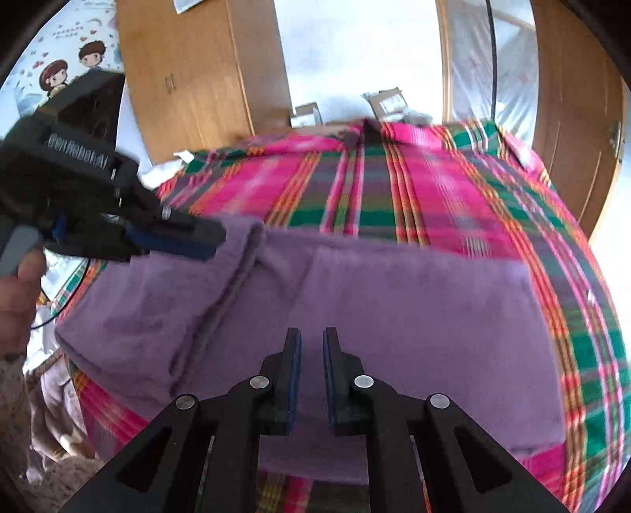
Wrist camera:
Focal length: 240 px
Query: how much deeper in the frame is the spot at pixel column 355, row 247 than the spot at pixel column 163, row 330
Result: 4.0 cm
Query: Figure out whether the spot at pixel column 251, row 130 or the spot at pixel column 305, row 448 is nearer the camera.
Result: the spot at pixel column 305, row 448
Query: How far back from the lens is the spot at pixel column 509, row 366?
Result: 9.5 cm
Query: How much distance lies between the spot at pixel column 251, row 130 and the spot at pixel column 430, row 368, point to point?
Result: 118.4 cm
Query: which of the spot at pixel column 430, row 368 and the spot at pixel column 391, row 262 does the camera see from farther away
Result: the spot at pixel column 391, row 262
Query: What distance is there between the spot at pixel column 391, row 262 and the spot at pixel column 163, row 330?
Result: 15.9 cm
